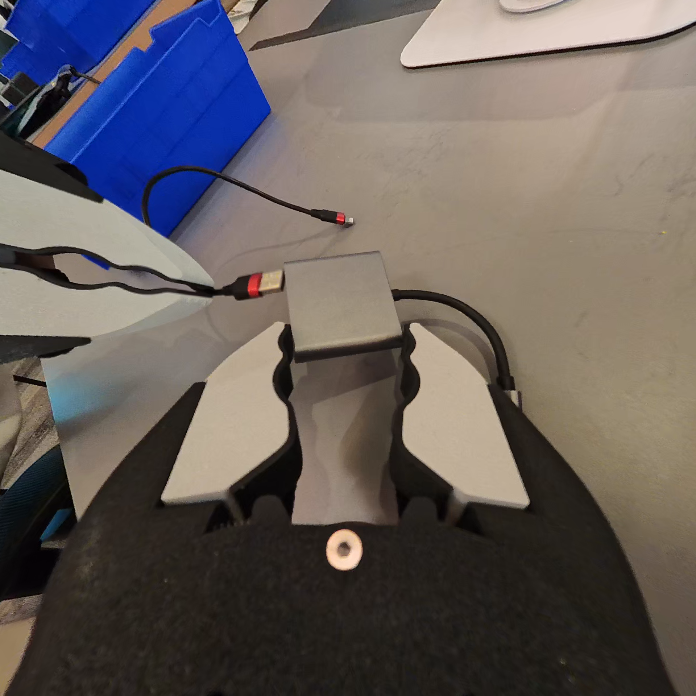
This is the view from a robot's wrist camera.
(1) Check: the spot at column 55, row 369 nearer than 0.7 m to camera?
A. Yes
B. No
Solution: A.
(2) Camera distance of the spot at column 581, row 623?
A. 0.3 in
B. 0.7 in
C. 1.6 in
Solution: C.
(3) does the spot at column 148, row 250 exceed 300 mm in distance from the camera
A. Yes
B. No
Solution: B.
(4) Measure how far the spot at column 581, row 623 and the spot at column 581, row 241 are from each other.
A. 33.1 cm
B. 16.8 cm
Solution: B.
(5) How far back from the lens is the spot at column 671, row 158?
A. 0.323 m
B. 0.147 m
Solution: B.
